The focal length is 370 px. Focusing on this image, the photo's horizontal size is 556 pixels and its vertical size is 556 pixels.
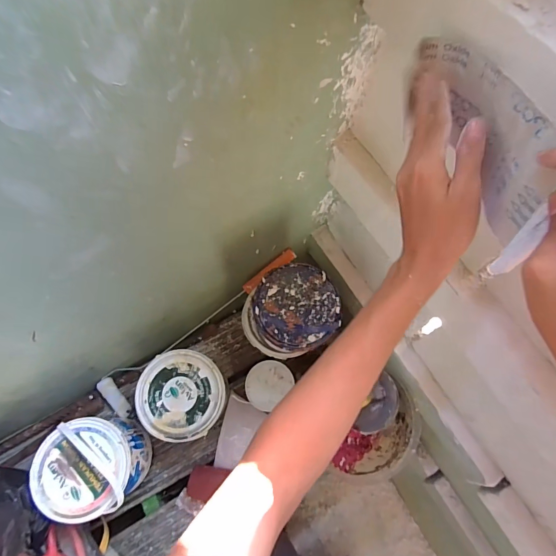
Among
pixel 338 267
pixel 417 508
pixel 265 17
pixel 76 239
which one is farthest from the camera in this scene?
pixel 417 508

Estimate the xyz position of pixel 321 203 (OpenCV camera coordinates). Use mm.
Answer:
(85, -148, 745)

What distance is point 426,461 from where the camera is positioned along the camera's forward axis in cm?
91.8

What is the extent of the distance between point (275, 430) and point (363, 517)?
1.232m

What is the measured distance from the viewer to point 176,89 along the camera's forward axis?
0.378 metres

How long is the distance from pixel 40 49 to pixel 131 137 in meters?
0.120

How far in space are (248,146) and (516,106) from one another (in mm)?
315

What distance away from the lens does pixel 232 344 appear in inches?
38.72

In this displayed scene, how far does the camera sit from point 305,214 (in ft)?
2.492

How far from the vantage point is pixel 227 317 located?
3.360 feet

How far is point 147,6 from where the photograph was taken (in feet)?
0.988

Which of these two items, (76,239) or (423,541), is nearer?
(76,239)

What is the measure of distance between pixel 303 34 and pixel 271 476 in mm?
440

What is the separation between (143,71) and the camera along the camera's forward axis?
344 millimetres

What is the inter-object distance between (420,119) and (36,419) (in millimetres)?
1021

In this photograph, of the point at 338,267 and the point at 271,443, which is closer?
the point at 271,443

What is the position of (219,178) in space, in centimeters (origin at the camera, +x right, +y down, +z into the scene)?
(-8.3, -14.1, 52.9)

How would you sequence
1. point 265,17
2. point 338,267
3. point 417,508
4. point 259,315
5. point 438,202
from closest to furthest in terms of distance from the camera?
point 438,202
point 265,17
point 259,315
point 338,267
point 417,508

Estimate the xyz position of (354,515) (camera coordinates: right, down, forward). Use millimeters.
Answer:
(268, 835, 1310)

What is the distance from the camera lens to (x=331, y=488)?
4.400 ft

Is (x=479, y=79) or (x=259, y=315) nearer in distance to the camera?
(x=479, y=79)

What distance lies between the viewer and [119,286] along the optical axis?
62.6 cm

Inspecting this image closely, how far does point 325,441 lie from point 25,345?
539 mm
